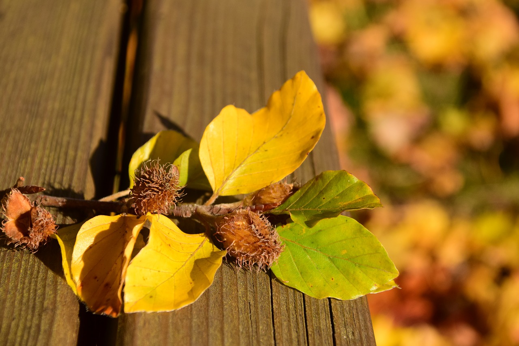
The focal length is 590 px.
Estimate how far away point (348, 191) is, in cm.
20.1
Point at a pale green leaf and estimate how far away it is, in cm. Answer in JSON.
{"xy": [328, 197], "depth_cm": 20.3}
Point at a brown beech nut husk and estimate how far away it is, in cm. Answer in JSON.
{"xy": [249, 238], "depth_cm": 20.1}
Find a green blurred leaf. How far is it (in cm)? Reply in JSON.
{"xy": [333, 260], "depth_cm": 21.0}
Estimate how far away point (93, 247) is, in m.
0.202
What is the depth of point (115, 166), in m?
0.265
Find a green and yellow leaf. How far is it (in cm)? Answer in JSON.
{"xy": [262, 138], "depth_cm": 22.7}
